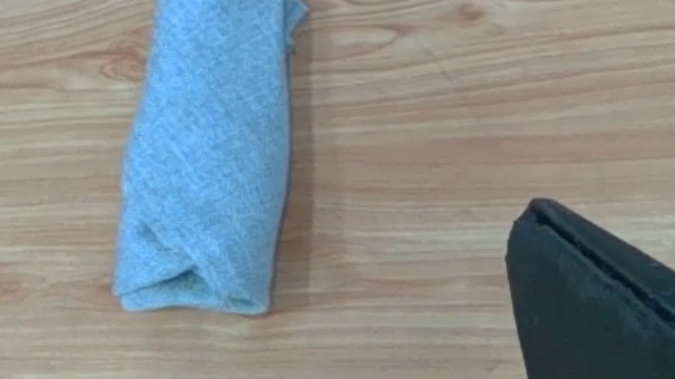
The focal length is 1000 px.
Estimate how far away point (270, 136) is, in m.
0.379
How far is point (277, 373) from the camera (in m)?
0.373
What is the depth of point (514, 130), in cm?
38.4
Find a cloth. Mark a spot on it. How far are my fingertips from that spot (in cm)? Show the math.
Where the fingertips would meet: at (239, 221), depth ≈ 14.9 cm
Cloth: at (203, 181), depth ≈ 36.4 cm
Ahead = object depth − fingertip depth = 36.4 − 14.9 = 21.5 cm
Right of the fingertips ≈ -1.4 cm
Down from the fingertips ≈ 1.0 cm
Straight-line distance = √(ahead² + right² + down²) = √(21.5² + (-1.4)² + 1.0²) = 21.6 cm
